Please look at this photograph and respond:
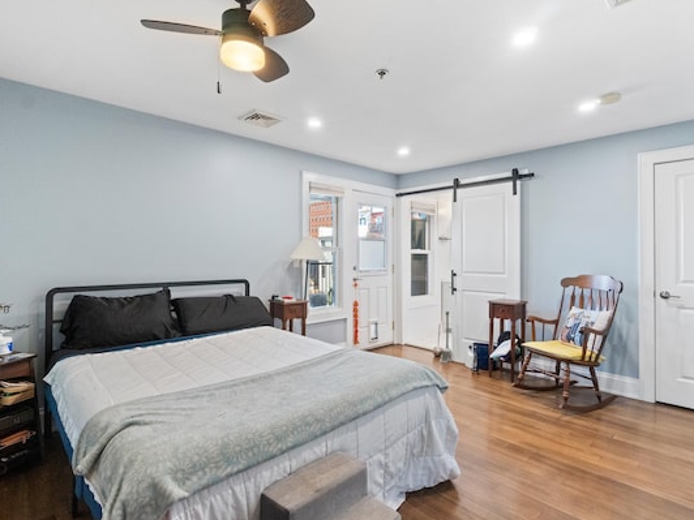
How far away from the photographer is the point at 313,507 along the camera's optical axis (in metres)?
1.32

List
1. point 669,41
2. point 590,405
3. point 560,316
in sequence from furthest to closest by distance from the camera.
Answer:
point 560,316 > point 590,405 > point 669,41

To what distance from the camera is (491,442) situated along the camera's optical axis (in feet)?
8.68

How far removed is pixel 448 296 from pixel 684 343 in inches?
131

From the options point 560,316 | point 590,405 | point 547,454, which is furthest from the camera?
point 560,316

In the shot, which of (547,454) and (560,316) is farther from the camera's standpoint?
(560,316)

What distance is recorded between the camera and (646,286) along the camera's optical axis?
342 centimetres

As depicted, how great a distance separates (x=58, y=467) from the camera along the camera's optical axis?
234 centimetres

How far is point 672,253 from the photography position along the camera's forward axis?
329 centimetres

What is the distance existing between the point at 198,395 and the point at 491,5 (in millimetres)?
2272

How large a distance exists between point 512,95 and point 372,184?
253cm

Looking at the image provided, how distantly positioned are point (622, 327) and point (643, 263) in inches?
25.1

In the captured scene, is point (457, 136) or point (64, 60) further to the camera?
point (457, 136)

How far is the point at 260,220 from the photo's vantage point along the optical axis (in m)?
3.99

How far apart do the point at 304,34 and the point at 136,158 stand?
1.94 meters

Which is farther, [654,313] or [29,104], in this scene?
[654,313]

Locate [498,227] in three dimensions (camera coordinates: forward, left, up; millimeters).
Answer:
(4386, -1791, 383)

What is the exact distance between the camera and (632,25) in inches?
75.3

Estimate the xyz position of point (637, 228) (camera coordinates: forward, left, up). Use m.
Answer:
(3.47, -2.72, 0.29)

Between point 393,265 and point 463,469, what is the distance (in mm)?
3354

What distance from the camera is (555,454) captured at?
8.11 ft

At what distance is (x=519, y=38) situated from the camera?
2.03 meters

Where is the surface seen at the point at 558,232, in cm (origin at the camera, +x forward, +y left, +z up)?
(398, -227, 29)
